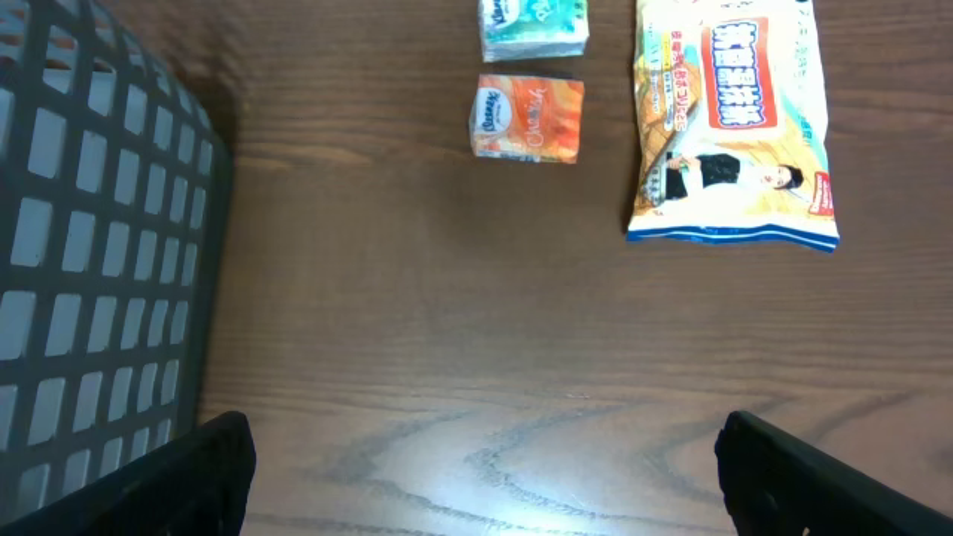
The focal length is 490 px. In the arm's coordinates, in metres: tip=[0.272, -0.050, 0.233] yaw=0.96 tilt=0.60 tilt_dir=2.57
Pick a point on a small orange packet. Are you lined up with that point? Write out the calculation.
Small orange packet: pixel (527, 106)
Going straight down, the gripper lands at: (487, 367)
Error right in the image ≈ 0.027 m
Error up in the image ≈ 0.175 m
Image right, in the arm's axes = (cos(yaw), sin(yaw)) = (cos(0.96), sin(0.96)) = (0.574, 0.819)
Image up, in the arm's axes = (-sin(yaw), cos(yaw)) = (-0.819, 0.574)
Move = error right * image right + error up * image up = 0.027 * (0.574, 0.819) + 0.175 * (-0.819, 0.574) = (-0.128, 0.123) m
New position = tip + move = (0.272, -0.050) + (-0.128, 0.123) = (0.144, 0.073) m
Length of the move = sqrt((-0.128)^2 + 0.123^2) = 0.178 m
Lined up (within 0.02 m)? 0.178 >= 0.02, so no
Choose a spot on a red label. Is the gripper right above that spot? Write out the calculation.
Red label: pixel (742, 110)
Going straight down, the gripper lands at: (487, 367)
Error right in the image ≈ 0.165 m
Error up in the image ≈ 0.165 m
Image right, in the arm's axes = (cos(yaw), sin(yaw)) = (cos(0.96), sin(0.96)) = (0.574, 0.819)
Image up, in the arm's axes = (-sin(yaw), cos(yaw)) = (-0.819, 0.574)
Move = error right * image right + error up * image up = 0.165 * (0.574, 0.819) + 0.165 * (-0.819, 0.574) = (-0.040, 0.230) m
New position = tip + move = (0.272, -0.050) + (-0.040, 0.230) = (0.232, 0.180) m
Length of the move = sqrt((-0.040)^2 + 0.230^2) = 0.233 m
Lined up (within 0.02 m)? 0.233 >= 0.02, so no
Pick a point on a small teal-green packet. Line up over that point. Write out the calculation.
Small teal-green packet: pixel (530, 29)
Going straight down, the gripper lands at: (487, 367)
Error right in the image ≈ 0.030 m
Error up in the image ≈ 0.231 m
Image right, in the arm's axes = (cos(yaw), sin(yaw)) = (cos(0.96), sin(0.96)) = (0.574, 0.819)
Image up, in the arm's axes = (-sin(yaw), cos(yaw)) = (-0.819, 0.574)
Move = error right * image right + error up * image up = 0.030 * (0.574, 0.819) + 0.231 * (-0.819, 0.574) = (-0.172, 0.157) m
New position = tip + move = (0.272, -0.050) + (-0.172, 0.157) = (0.100, 0.107) m
Length of the move = sqrt((-0.172)^2 + 0.157^2) = 0.233 m
Already lined up (within 0.02 m)? 0.233 >= 0.02, so no
